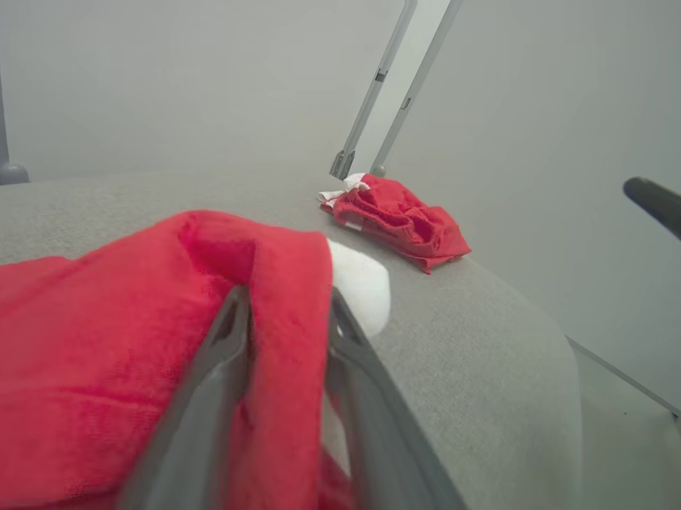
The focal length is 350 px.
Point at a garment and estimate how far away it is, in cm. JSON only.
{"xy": [374, 207], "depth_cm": 38.2}
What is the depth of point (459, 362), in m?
0.281
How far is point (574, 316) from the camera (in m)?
0.861
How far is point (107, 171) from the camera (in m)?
0.645
